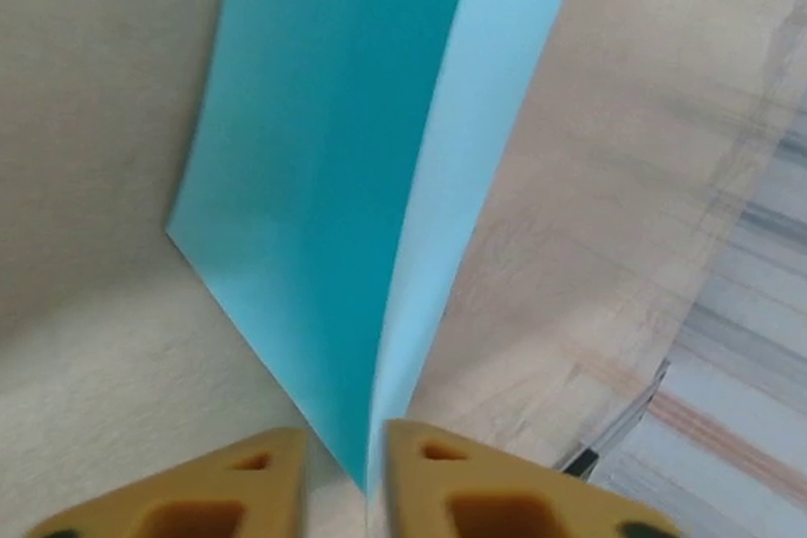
- The sheet at pixel <357, 95>: how far in front of the fingers, along the direction the hand points, in metres? Answer in a sentence.
- The remaining forward travel before the fingers are even with the sheet at pixel <357, 95> is 0.010 m.
- How should I move — left/right, up/down — so the gripper aims at the sheet at pixel <357, 95>, in metres? Answer in a sentence.
- In the wrist camera view, aligning the jaws with the sheet at pixel <357, 95> takes a move of 0.002 m right and 0.049 m up.
